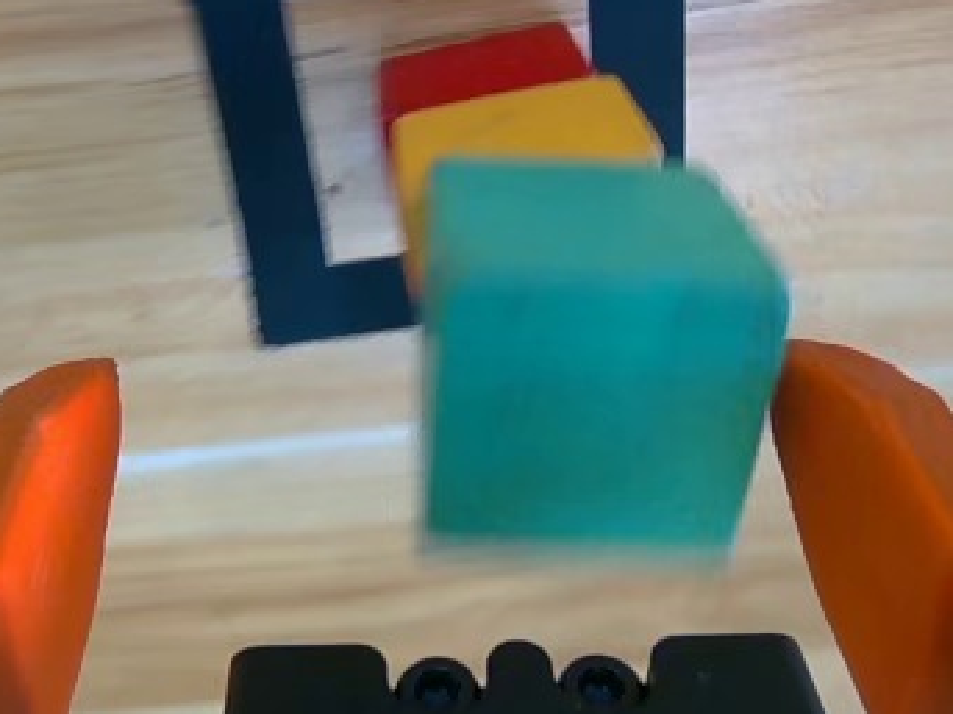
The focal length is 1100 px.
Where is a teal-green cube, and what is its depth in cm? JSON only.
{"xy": [607, 301], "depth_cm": 12.5}
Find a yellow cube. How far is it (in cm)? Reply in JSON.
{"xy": [587, 120], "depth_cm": 17.9}
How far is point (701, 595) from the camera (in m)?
0.304
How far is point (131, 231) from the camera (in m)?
0.253
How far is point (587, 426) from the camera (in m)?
0.133
